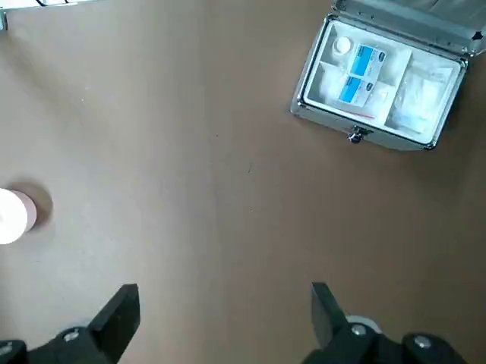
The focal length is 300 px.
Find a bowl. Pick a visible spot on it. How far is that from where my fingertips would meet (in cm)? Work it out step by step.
Where the fingertips would meet: at (227, 286), depth ≈ 15.6 cm
Bowl: at (15, 214), depth ≈ 61.9 cm
Forward = object depth − fingertip depth = 61.9 − 15.6 = 46.3 cm
Right of the fingertips ≈ -47.6 cm
Down from the fingertips ≈ 1.3 cm
Distance = √(forward² + right² + down²) = √(46.3² + (-47.6)² + 1.3²) = 66.4 cm
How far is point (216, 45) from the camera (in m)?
0.603
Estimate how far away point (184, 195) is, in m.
0.635
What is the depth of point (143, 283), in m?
0.659
